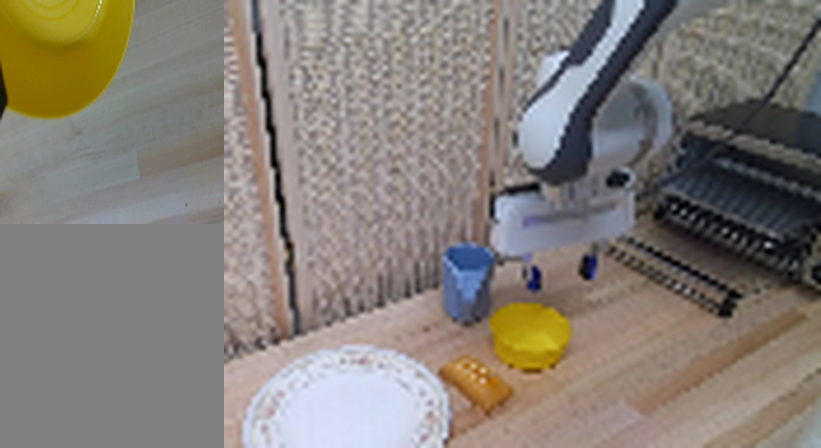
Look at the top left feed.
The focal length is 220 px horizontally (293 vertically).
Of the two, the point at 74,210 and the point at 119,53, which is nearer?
the point at 119,53

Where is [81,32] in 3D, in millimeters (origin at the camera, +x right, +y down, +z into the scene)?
(-26, -49, 180)

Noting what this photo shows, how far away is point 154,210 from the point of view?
29.8 cm

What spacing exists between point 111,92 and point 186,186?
0.477 ft

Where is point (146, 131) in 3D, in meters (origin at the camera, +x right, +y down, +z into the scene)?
(0.037, 0.017, 0.236)

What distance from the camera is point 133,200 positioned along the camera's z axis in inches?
11.30

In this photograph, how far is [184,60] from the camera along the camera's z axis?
0.201 meters

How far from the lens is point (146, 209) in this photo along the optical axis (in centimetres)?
29.6

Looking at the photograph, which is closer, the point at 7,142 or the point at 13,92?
the point at 13,92

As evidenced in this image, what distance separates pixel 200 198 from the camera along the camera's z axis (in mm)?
291

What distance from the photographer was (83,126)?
0.751ft

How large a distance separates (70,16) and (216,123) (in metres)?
0.171

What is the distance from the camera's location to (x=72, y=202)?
28.3cm

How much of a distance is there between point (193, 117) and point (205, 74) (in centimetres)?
3.9

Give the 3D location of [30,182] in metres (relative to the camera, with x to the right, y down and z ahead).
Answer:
(-0.099, 0.065, 0.263)

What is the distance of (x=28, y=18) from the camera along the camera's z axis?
175 millimetres

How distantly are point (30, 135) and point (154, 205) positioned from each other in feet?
0.572

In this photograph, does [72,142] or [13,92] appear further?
[72,142]

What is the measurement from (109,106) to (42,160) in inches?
3.67

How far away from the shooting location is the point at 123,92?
213 mm

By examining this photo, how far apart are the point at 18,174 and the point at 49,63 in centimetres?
12.9
